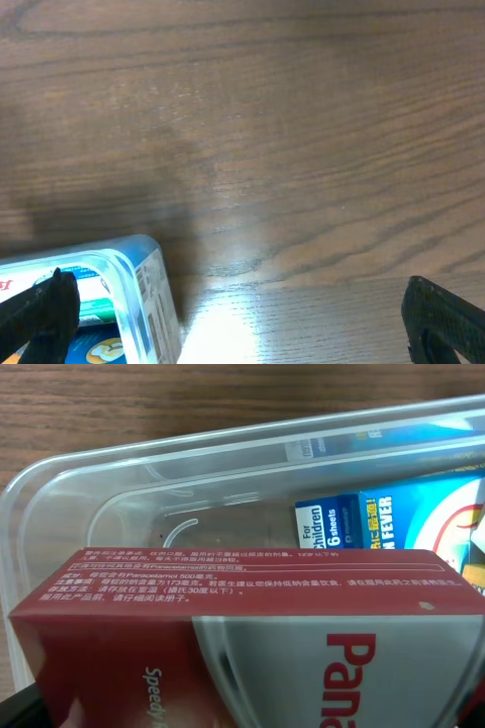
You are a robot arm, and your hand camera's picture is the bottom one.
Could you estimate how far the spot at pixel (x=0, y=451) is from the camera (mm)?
174

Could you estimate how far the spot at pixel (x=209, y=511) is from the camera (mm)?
180

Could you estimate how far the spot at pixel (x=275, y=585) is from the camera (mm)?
66

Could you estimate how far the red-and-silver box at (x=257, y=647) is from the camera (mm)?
58

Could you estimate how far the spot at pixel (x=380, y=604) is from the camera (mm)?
59

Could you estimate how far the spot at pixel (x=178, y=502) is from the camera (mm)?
179

